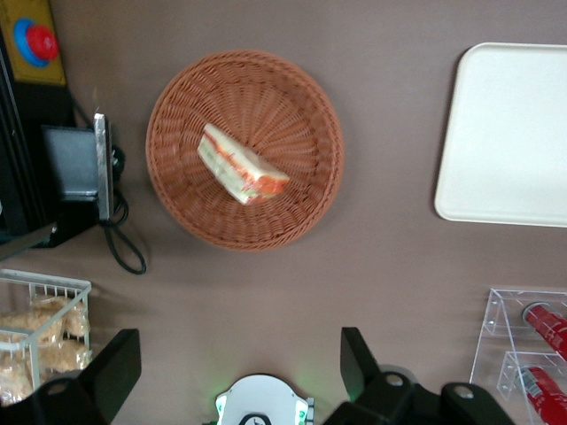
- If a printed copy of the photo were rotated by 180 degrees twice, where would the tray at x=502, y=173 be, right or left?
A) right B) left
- A
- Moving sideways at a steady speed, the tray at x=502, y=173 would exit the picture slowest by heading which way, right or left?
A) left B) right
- A
